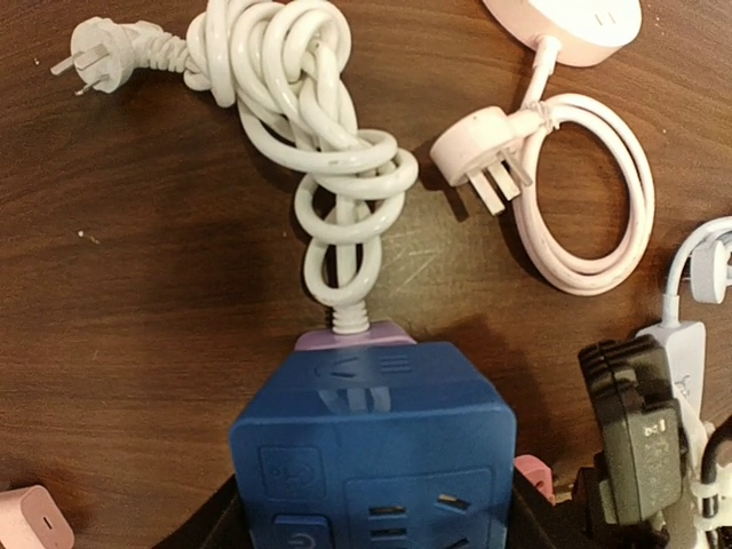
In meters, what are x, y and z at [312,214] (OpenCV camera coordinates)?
(-0.023, -0.027, 0.140)

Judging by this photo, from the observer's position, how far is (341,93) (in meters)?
0.124

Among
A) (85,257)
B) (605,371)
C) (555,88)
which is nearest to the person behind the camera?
(605,371)

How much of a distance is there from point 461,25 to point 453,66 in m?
0.028

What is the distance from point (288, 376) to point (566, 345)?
0.149 m

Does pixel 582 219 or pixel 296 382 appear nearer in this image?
pixel 296 382

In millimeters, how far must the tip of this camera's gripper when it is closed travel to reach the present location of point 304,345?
66

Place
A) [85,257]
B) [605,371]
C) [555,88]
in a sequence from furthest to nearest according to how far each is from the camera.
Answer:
[555,88], [85,257], [605,371]

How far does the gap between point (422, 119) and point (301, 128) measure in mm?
63

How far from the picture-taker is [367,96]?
0.159 metres

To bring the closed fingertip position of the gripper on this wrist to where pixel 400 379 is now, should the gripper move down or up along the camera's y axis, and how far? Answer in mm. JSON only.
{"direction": "up", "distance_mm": 30}

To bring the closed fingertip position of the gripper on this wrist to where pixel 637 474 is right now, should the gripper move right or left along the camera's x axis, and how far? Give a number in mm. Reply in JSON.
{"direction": "right", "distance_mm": 67}

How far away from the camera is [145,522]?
0.155 meters

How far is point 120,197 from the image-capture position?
145 mm

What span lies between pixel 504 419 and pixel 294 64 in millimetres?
125

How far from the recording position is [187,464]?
15.7 cm

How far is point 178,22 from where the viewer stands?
142 mm

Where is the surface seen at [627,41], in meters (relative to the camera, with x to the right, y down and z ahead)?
(0.136, -0.132, 0.149)

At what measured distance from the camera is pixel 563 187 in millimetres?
177

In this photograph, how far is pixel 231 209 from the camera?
15.4cm

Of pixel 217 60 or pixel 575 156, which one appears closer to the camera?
pixel 217 60

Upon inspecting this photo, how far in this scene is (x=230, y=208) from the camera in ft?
0.505

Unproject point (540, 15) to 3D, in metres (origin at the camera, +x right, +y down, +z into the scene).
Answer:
(0.079, -0.130, 0.142)

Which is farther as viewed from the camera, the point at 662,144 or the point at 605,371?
the point at 662,144

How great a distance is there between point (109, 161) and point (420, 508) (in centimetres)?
18.3

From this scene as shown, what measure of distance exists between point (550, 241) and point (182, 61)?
18.3cm

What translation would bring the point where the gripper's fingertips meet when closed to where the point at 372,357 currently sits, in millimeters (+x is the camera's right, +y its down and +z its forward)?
(-2, -31, 22)
